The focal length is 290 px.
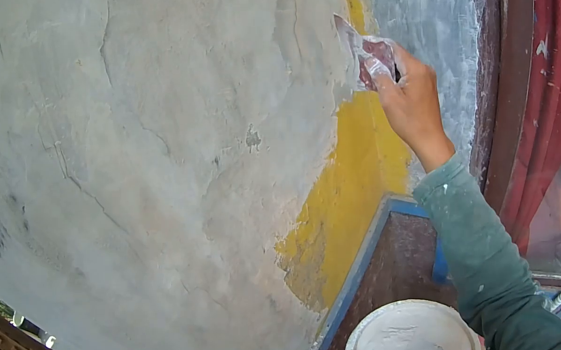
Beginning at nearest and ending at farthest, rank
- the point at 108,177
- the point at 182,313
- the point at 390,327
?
the point at 108,177 → the point at 182,313 → the point at 390,327

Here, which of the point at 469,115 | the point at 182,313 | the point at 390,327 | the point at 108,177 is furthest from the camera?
the point at 390,327

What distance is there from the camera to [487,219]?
273 millimetres

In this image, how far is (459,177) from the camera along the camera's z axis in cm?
28.4

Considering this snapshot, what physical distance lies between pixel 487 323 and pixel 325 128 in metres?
0.370

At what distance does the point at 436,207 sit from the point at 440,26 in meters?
0.316

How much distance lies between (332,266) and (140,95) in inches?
18.83

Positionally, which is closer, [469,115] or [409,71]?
[409,71]

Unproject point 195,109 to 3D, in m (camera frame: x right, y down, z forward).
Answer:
(-0.080, -0.058, 0.257)

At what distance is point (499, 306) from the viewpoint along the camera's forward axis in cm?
23.8

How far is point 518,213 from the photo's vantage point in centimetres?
71.4

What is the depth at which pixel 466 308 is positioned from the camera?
300 millimetres

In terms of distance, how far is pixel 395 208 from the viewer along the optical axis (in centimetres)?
79.4

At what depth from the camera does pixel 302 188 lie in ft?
1.404

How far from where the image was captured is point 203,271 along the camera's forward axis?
29.2cm

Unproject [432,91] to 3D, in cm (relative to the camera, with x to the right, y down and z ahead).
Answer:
(16.6, -9.1, 27.8)

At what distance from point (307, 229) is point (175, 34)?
0.344 meters

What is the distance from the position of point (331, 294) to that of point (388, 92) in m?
0.452

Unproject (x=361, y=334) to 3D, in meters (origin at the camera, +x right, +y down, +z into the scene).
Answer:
(0.167, 0.366, 0.567)

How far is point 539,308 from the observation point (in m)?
0.195

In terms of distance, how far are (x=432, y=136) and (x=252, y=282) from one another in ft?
0.925

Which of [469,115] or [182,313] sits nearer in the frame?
[182,313]

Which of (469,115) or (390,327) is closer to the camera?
(469,115)
